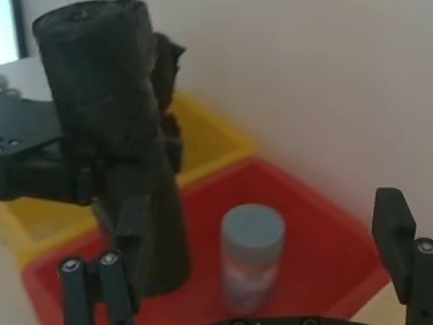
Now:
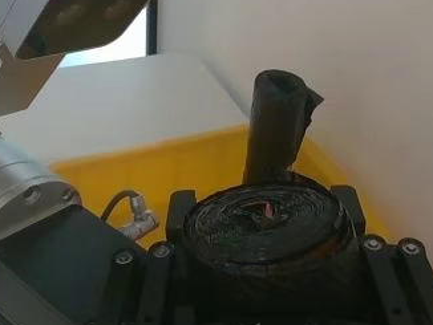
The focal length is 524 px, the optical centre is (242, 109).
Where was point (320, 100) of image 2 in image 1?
[182, 49]
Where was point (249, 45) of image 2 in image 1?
hidden
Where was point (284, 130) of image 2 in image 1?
[159, 76]
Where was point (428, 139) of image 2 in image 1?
[268, 66]
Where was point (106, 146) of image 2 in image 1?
out of view
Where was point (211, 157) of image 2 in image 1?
hidden
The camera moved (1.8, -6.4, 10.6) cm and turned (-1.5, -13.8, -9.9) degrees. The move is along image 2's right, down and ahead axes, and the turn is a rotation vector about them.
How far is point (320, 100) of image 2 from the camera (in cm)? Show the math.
Match in image 1: (182, 49)
Lens distortion: small
Corrected for the turn = (182, 49) rotated by (1.5, 13.8, 9.9) degrees = (321, 36)
Shift in y = 36 - 100 = -64 px
Pixels from centre = 36 - 109 = -73 px
Depth = (focal length * move down - pixels from centre * move ahead) / shift = (524 * (-6.4) - (-73) * 10.6) / (-64) = (-3353.6 - (-773.8)) / (-64) = -2579.8 / (-64) = 40.3 cm
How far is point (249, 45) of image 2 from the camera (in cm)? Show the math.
Match in image 1: hidden, so can't triangulate
Estimated depth ~ 63.5 cm
